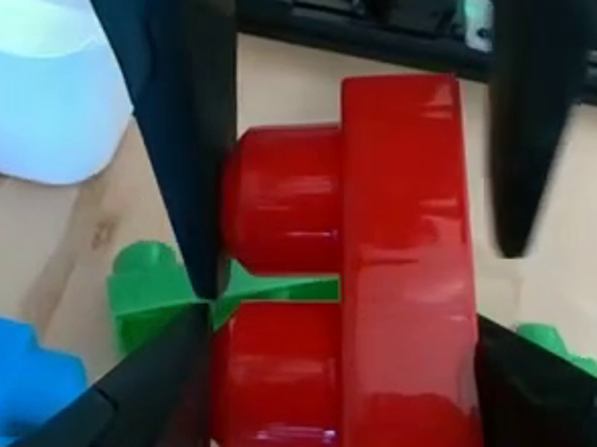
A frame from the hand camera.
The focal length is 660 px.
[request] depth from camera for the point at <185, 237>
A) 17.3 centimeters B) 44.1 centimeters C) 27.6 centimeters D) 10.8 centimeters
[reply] D) 10.8 centimeters
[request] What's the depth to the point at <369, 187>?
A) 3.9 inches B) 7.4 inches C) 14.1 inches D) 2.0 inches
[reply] A) 3.9 inches
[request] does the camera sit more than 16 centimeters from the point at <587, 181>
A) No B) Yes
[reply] B) Yes
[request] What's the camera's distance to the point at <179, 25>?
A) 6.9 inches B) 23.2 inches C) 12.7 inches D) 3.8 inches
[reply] D) 3.8 inches
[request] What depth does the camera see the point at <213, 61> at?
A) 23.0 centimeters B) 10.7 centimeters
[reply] B) 10.7 centimeters
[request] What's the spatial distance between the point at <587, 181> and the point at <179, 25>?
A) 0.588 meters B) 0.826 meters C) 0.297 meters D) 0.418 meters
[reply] C) 0.297 meters
